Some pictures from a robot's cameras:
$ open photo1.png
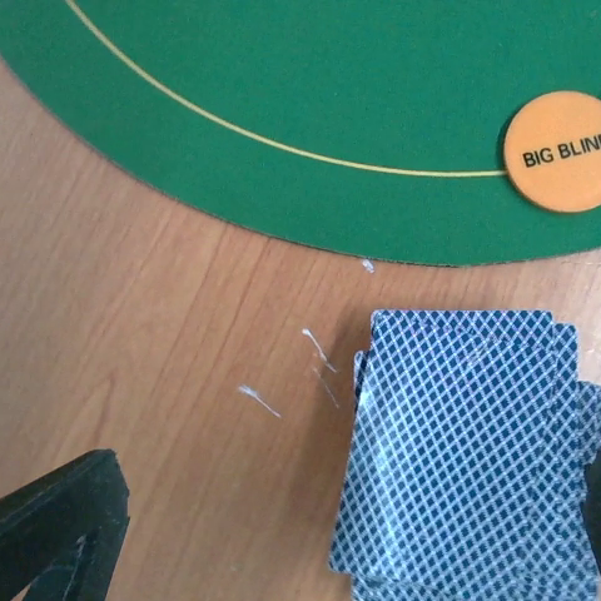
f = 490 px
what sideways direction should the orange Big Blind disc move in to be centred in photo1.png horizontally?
left

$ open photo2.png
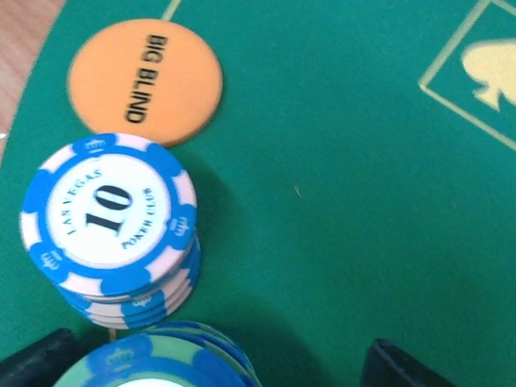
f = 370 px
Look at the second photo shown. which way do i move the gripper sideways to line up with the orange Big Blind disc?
left

